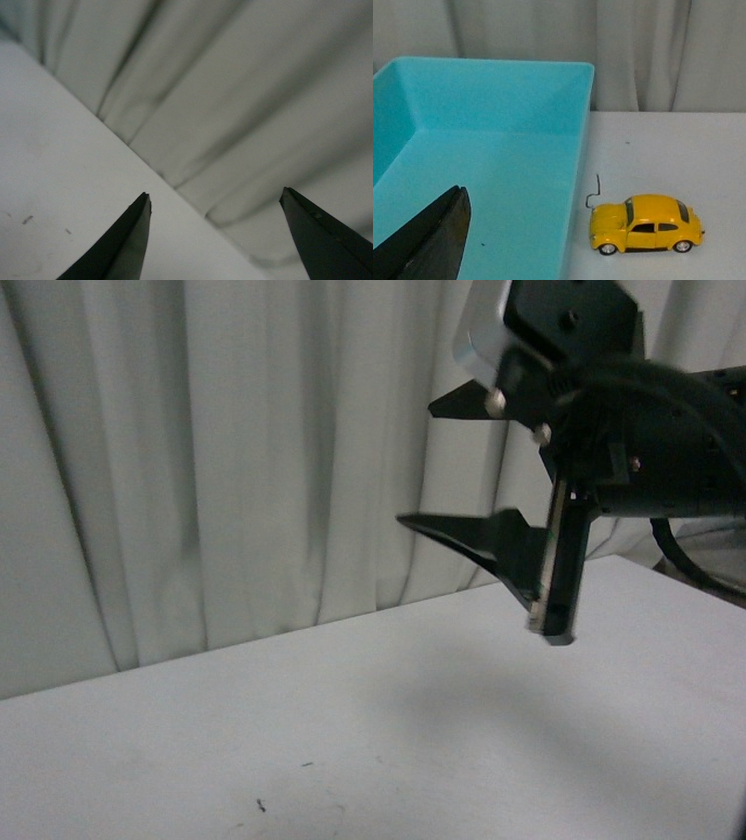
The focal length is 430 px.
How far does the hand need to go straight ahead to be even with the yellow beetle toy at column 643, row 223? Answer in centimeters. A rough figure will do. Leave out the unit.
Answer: 20
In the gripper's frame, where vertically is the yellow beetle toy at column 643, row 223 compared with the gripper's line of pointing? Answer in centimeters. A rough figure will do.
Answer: 22 down
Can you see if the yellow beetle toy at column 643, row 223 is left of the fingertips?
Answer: no
